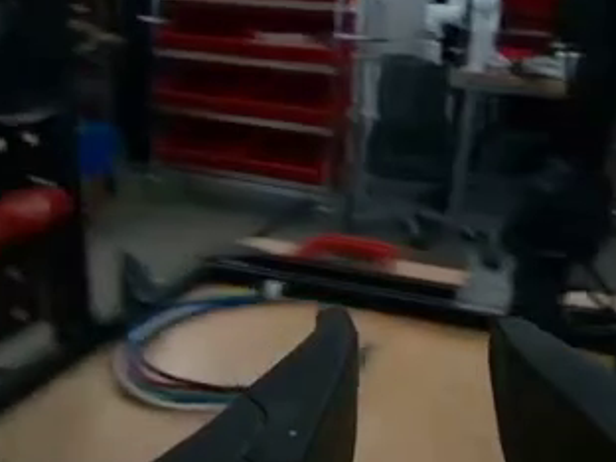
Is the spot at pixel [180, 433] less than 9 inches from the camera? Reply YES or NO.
NO
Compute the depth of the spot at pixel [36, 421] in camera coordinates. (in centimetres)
Its depth is about 46.1 centimetres.
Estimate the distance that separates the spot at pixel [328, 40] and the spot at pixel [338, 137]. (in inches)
Around 21.2 inches, point to point.
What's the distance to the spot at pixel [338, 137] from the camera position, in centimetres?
Approximately 369.0 centimetres.
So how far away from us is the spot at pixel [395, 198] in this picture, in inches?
Depth: 148.4 inches.
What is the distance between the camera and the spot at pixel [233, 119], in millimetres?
It's about 3808 millimetres away.
